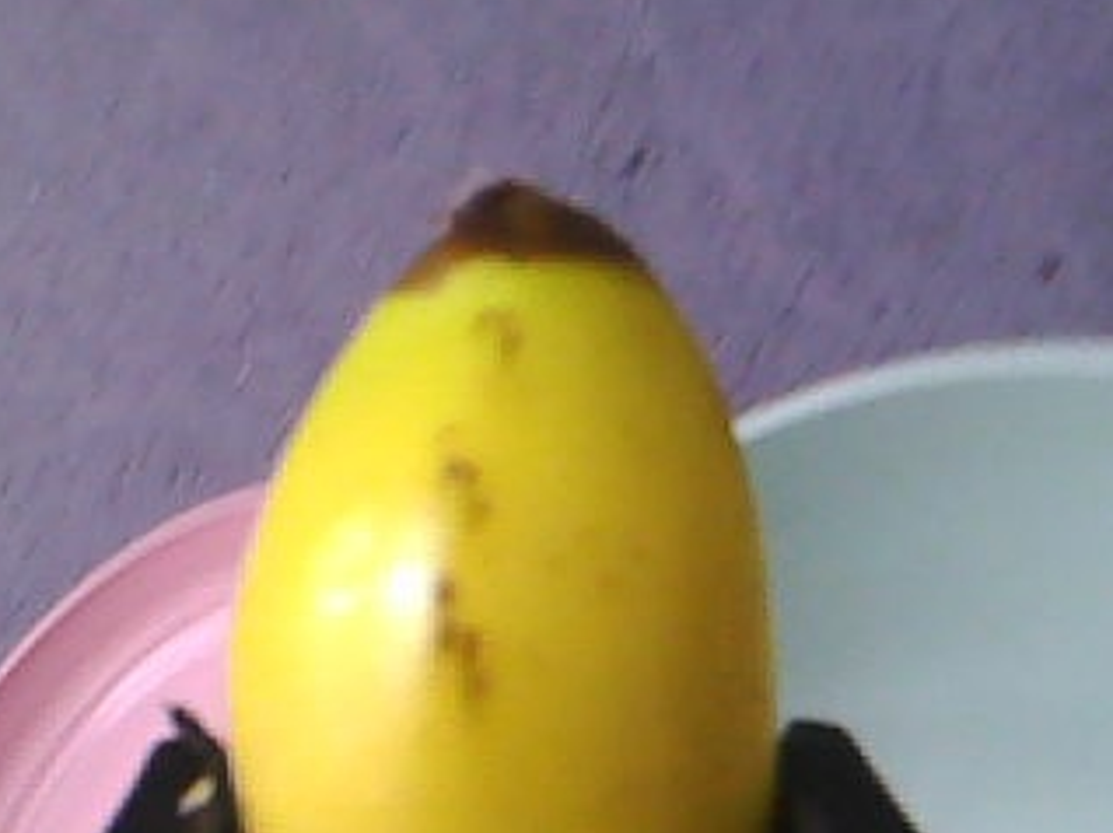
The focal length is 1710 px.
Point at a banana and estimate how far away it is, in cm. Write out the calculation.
Pixel: (509, 726)
Endpoints: (235, 718), (770, 726)
Size in the image = sqrt((770 - 235)^2 + (726 - 718)^2) = 535 px
Real size: about 3.2 cm
Depth = focal length * real size / size in the image = 1710 * 3.2 / 535 = 10.2 cm
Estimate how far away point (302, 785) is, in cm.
9.9
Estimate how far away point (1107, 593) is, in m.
0.278
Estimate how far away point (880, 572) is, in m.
0.290
